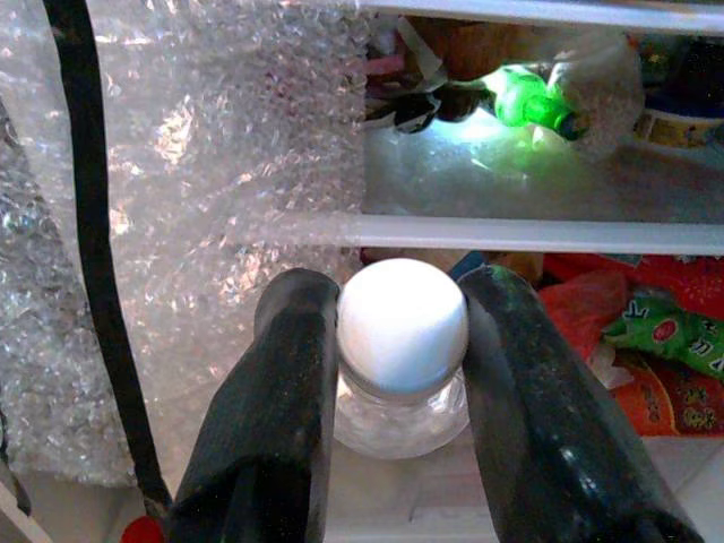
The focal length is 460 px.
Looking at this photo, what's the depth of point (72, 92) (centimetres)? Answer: about 15.0 cm
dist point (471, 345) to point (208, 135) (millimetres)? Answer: about 149 mm
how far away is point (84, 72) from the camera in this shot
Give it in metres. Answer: about 0.149 m
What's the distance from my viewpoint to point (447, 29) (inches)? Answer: about 19.4 in
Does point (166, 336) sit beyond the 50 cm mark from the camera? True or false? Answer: false
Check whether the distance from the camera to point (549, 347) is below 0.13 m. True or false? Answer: true
